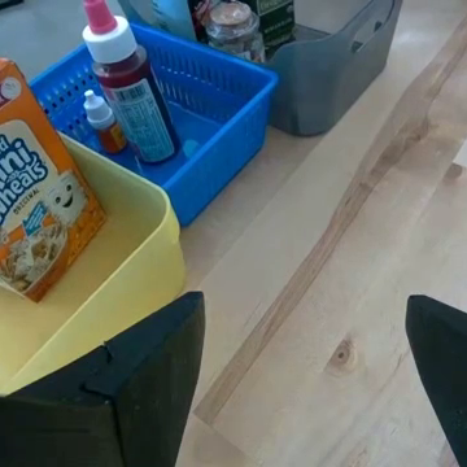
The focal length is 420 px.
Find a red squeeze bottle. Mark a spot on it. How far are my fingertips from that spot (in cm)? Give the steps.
Where the fingertips would meet: at (307, 310), depth: about 11.0 cm
Red squeeze bottle: at (122, 69), depth: about 24.7 cm
Ahead = object depth - fingertip depth = 24.7 - 11.0 = 13.7 cm
Right of the fingertips: about -9.6 cm
Down from the fingertips: about -11.8 cm
Total distance = sqrt(ahead^2 + right^2 + down^2) = sqrt(13.7^2 + (-9.6)^2 + (-11.8)^2) = 20.5 cm
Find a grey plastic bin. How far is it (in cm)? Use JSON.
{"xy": [330, 65], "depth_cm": 26.5}
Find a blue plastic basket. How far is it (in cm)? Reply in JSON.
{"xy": [217, 88], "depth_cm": 29.8}
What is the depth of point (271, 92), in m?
0.261
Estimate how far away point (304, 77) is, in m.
0.265
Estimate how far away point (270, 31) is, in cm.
35.0
